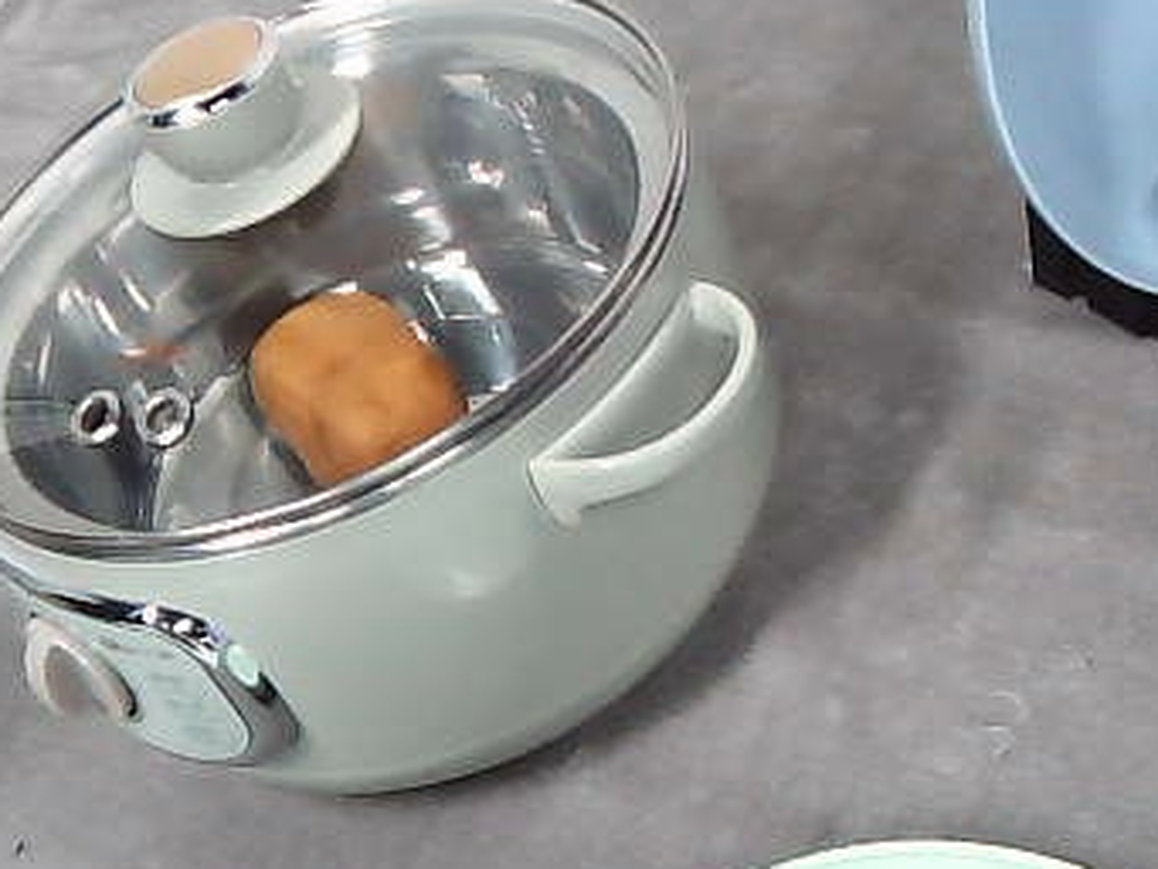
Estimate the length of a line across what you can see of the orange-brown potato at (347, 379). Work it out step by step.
Actual size ≈ 5.7 cm
Edge pixels: (274, 424), (420, 337)
Size in the image = √((420 - 274)² + (424 - 337)²) = 170 px
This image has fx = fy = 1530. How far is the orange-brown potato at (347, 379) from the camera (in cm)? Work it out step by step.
Distance from the camera = focal length × actual size / size in the image = 1530 × 5.7 / 170 = 51.3 cm
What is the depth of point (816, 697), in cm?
46.5
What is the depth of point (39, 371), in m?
0.489
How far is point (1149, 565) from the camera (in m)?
0.456
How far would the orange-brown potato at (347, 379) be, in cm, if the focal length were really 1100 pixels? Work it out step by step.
Distance from the camera = focal length × actual size / size in the image = 1100 × 5.7 / 170 = 36.9 cm
